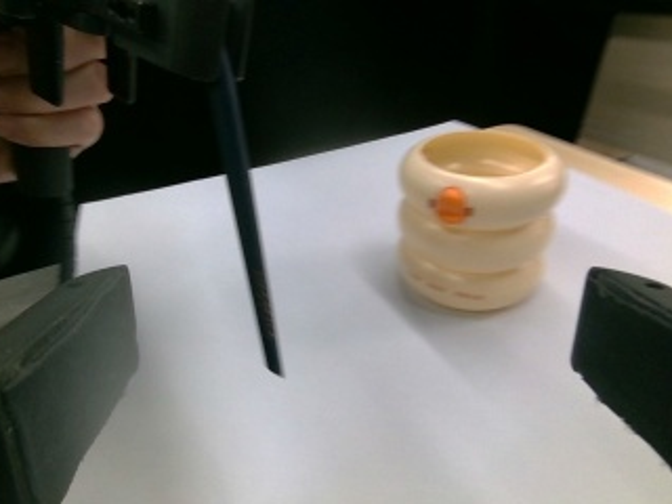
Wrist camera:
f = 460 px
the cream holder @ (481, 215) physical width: 10 cm
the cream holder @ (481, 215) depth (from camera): 26 cm
